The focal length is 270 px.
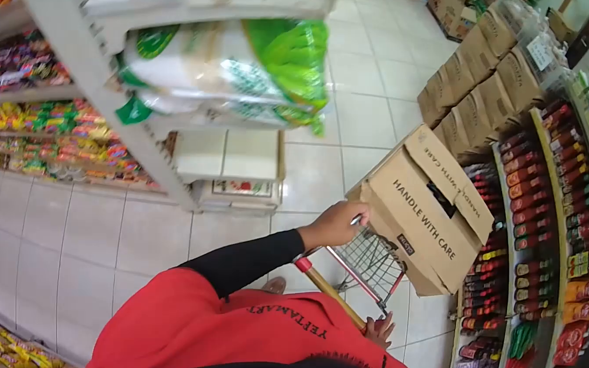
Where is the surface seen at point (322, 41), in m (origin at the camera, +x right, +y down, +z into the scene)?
(0.067, -0.288, 0.496)

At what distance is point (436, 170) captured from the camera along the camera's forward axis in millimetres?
774

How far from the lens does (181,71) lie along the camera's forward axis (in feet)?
1.253

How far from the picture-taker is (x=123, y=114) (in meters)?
0.426

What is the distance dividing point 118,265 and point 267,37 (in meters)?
1.394

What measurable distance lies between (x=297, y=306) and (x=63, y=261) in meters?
1.667

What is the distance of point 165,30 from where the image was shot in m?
0.369

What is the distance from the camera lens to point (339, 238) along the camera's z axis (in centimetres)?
42.9

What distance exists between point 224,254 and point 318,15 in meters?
0.360

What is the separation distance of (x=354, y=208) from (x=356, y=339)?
236 millimetres

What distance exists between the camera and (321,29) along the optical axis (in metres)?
0.500

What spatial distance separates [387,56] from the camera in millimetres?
2052

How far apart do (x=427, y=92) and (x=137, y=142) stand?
1.811 meters

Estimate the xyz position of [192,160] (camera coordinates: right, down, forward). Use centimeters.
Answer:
(-33.2, -7.3, 83.0)

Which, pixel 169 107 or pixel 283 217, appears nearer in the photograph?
pixel 169 107

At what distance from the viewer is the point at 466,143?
135.4 centimetres

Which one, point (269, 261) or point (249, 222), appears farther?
point (249, 222)

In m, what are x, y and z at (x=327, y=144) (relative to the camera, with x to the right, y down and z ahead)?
(0.196, -0.223, 1.548)

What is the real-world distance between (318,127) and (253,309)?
380 millimetres

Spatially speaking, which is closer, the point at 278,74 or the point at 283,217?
the point at 278,74

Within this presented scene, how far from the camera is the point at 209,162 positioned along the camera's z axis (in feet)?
2.773
